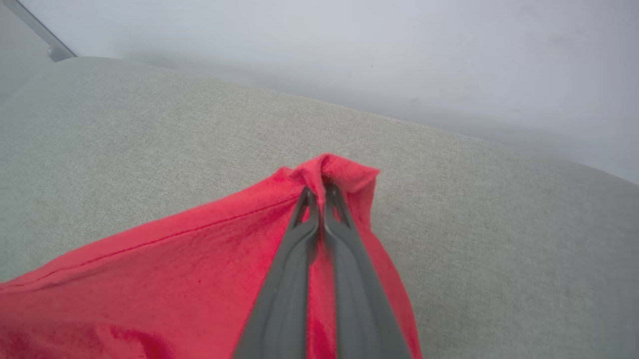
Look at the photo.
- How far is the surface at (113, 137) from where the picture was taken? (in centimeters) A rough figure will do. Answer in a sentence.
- In camera coordinates, the surface at (113, 137) has a depth of 35 cm.
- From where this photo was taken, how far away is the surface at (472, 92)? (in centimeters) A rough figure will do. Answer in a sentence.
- The range from the camera to the surface at (472, 92) is 39 cm.
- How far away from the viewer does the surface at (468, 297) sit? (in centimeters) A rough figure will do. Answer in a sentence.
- The surface at (468, 297) lies at roughly 22 cm from the camera.
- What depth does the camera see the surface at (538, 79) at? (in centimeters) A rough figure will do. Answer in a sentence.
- From where the picture was taken, the surface at (538, 79) is about 33 cm away.
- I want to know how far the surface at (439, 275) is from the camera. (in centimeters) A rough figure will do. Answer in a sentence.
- The scene depth at the surface at (439, 275) is 23 cm.
